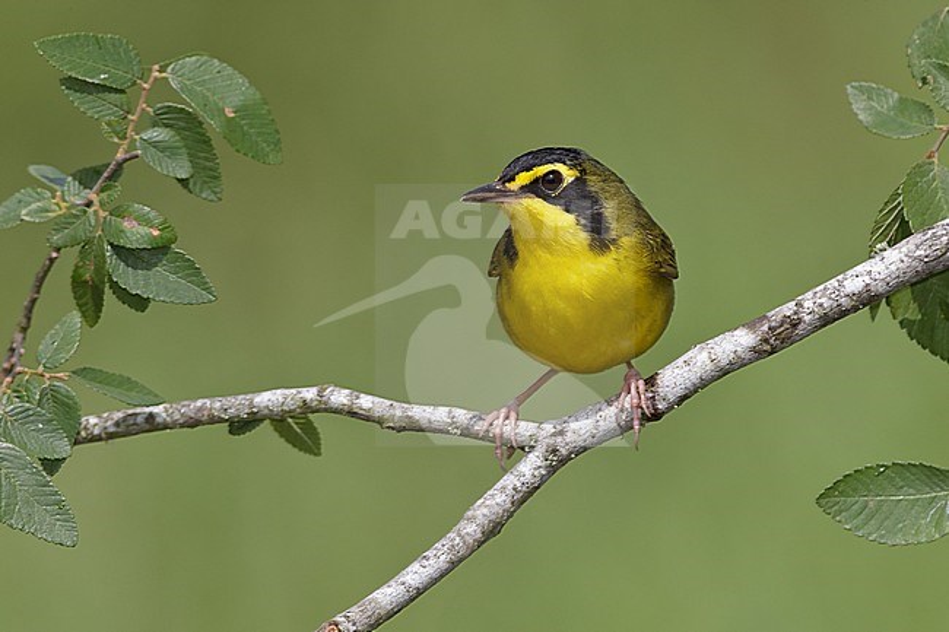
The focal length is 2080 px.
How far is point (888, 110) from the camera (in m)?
0.522
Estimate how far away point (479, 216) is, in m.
0.649
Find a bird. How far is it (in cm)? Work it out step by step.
Location: (575, 273)
Edges: (558, 148), (634, 442)
Size in the image = √((634 - 558)² + (442 - 148)²) = 304 px
Physical size ≈ 8.6 cm
Depth = focal length × physical size / size in the image = 2080 × 8.6 / 304 = 58.8 cm
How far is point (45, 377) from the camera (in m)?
0.538
